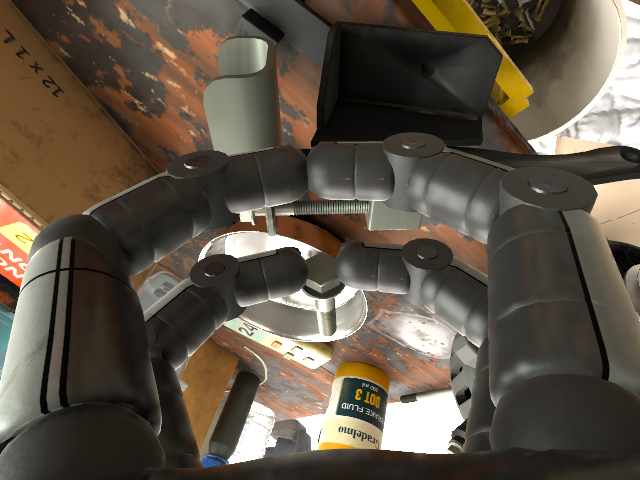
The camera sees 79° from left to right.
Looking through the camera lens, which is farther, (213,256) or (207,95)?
(207,95)

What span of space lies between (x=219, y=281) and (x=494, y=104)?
0.653 ft

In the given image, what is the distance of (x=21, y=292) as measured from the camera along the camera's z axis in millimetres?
65

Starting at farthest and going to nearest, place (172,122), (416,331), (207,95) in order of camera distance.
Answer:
1. (416,331)
2. (172,122)
3. (207,95)

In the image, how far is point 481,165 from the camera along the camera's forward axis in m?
0.086

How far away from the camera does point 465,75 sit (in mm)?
202

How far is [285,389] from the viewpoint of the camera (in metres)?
0.598

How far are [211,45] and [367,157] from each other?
0.589ft

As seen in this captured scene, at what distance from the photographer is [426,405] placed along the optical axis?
248.9 centimetres

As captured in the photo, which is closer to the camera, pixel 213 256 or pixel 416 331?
pixel 213 256

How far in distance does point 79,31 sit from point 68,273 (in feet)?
0.834

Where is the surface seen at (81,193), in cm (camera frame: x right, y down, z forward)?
(-16.1, -3.1, 26.0)

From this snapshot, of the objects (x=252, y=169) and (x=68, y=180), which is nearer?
(x=252, y=169)

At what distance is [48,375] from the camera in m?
0.048

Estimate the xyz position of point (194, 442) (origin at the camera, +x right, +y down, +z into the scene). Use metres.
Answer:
(-0.028, 0.045, 0.086)

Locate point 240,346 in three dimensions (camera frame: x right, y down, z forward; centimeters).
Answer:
(-10.9, 14.5, 52.6)

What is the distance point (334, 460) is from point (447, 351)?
401 millimetres

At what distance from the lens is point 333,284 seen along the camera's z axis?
131 mm

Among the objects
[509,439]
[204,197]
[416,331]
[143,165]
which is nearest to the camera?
[509,439]

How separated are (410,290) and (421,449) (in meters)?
5.097

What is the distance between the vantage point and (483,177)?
0.084m

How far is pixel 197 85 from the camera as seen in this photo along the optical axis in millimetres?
252

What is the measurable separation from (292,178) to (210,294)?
0.044 meters
